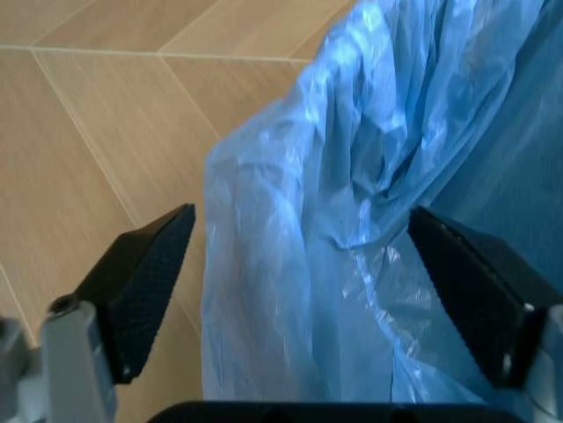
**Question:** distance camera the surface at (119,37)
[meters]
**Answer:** 0.432

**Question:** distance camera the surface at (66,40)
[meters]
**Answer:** 0.428

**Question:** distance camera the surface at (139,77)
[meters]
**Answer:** 0.412

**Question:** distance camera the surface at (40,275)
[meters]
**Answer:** 0.331

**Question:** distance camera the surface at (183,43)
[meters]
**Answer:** 0.431

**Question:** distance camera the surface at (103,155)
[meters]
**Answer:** 0.376

